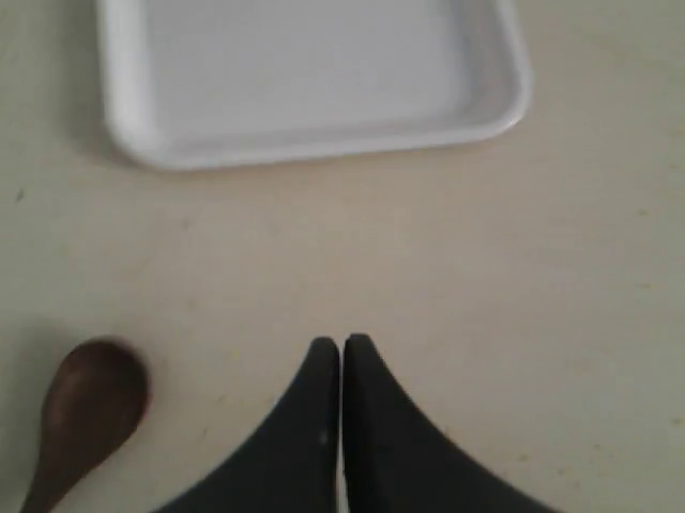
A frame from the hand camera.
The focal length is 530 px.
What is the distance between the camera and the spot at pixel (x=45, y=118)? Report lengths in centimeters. 25 centimeters.
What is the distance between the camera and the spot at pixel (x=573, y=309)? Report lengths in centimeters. 23 centimeters.
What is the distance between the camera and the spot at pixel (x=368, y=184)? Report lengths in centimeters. 24 centimeters.
